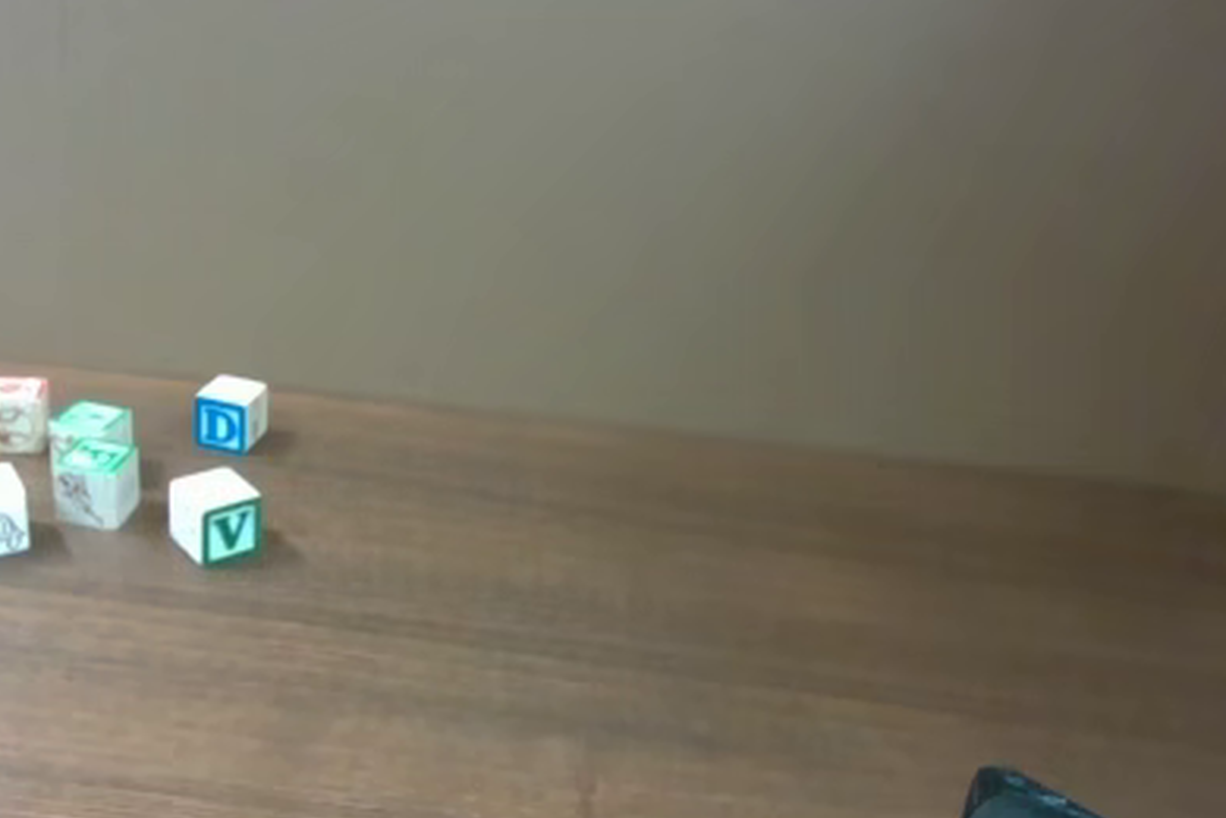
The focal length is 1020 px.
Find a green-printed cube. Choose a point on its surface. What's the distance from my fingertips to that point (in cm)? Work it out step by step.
Where the fingertips would meet: at (463, 814), depth ≈ 9.5 cm
Green-printed cube: at (102, 464), depth ≈ 45.3 cm
Forward = object depth - fingertip depth = 45.3 - 9.5 = 35.8 cm
Right of the fingertips ≈ -16.1 cm
Down from the fingertips ≈ -2.4 cm
Total distance = √(forward² + right² + down²) = √(35.8² + (-16.1)² + (-2.4)²) = 39.3 cm
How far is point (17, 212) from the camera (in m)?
0.586
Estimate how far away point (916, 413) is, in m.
0.633
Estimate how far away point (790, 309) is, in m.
0.605
